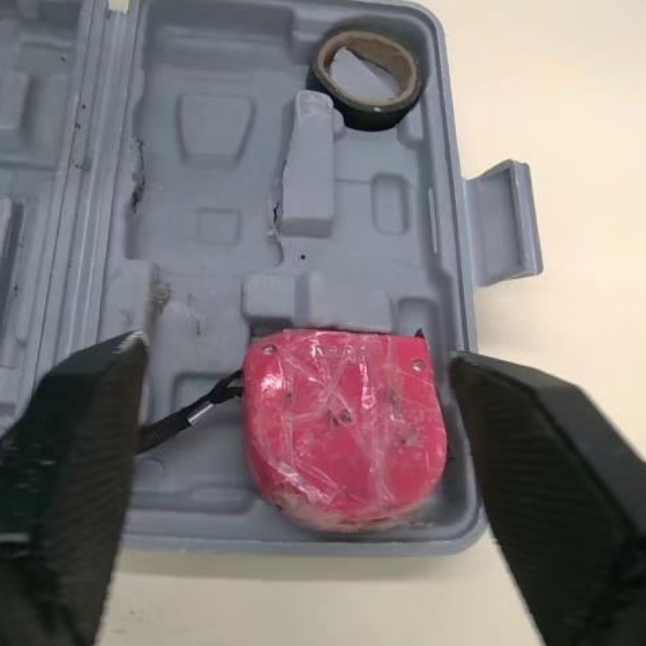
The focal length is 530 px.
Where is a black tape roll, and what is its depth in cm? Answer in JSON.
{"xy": [370, 78], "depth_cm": 20.4}
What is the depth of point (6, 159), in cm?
18.0
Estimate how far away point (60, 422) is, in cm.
6.7
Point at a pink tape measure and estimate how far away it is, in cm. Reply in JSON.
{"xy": [347, 428], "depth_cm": 14.4}
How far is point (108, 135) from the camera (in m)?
0.18
